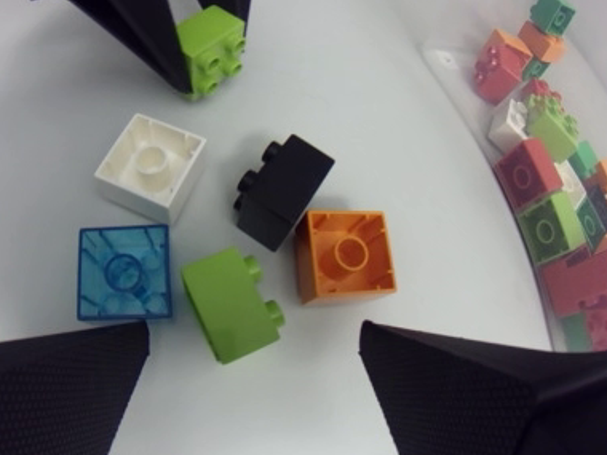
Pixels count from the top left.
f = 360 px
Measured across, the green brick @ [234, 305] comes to 0.8 in.
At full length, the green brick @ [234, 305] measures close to 1.2 in.
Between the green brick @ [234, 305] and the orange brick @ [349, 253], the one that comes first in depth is the green brick.
